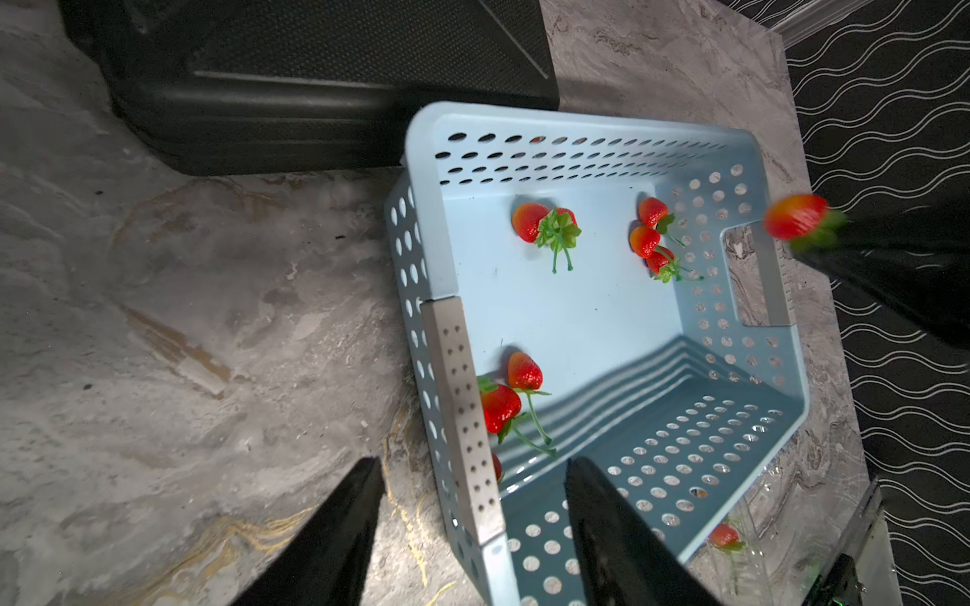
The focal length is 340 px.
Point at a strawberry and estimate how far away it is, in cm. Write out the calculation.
Position in the image: (530, 213)
Edge pixels: (519, 236), (536, 203)
Apparent size = sqrt((536 - 519)^2 + (236 - 203)^2) = 37 px
Physical size ≈ 2.4 cm
Depth = focal length * physical size / apparent size = 340 * 2.4 / 37 = 22.1 cm
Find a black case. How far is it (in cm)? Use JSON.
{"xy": [257, 85], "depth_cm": 11.1}
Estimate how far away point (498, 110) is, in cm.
13.4
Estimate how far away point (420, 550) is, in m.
0.19
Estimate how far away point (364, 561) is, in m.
0.08
